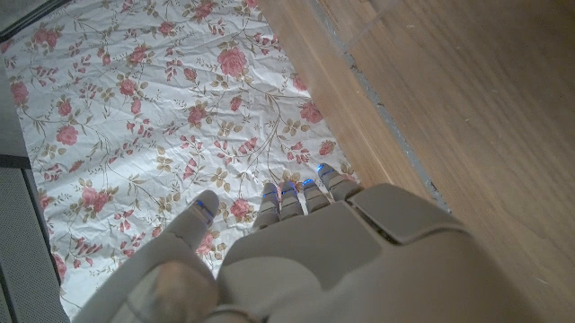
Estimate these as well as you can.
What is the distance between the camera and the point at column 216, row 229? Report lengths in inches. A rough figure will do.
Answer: It's about 20 in away.
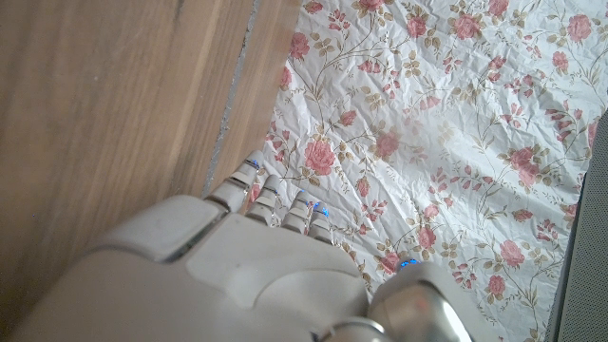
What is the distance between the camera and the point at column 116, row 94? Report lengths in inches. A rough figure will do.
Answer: It's about 5 in away.
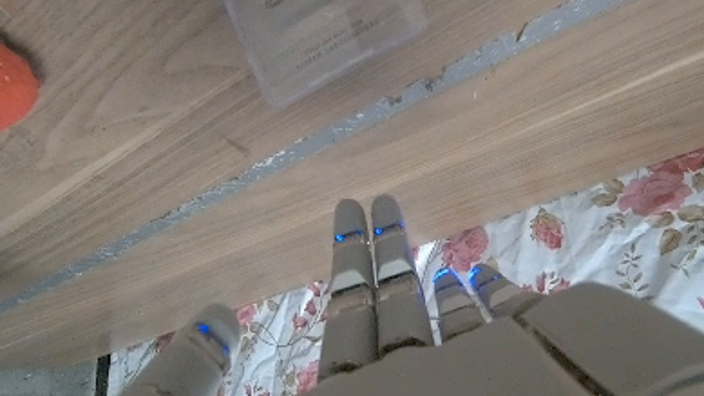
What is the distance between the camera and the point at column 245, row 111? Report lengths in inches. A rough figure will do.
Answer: It's about 11 in away.
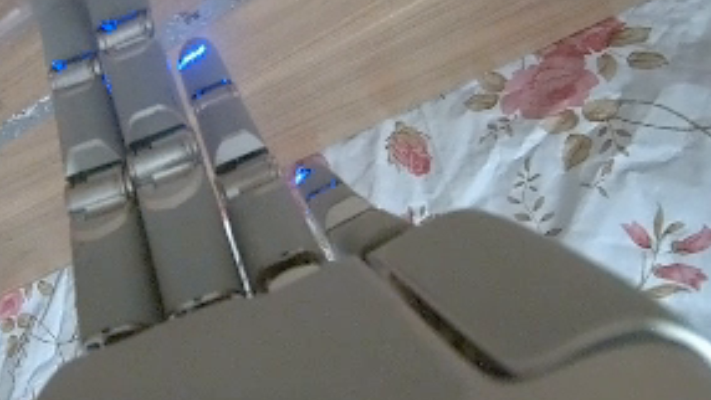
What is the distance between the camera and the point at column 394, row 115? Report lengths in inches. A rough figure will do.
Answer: It's about 20 in away.
